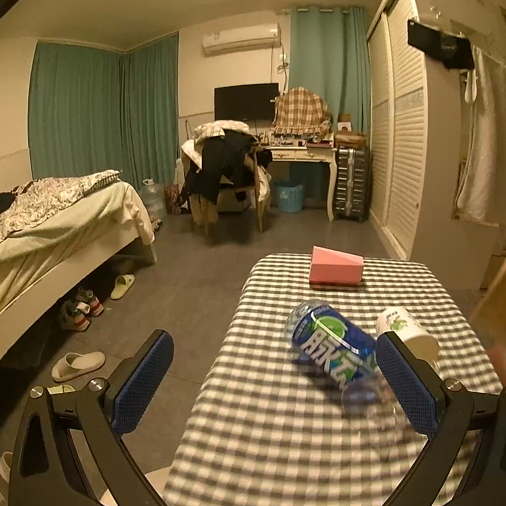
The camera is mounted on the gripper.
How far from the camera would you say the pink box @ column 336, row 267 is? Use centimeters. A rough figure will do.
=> 42 cm
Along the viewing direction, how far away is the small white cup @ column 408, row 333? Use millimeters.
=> 231 mm
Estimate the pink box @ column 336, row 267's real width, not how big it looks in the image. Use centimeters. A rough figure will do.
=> 6 cm
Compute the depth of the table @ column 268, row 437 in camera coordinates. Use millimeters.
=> 196 mm
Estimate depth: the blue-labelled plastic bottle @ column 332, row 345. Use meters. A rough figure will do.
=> 0.24 m
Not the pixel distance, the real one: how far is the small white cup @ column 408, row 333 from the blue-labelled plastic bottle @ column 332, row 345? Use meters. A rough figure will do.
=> 0.09 m
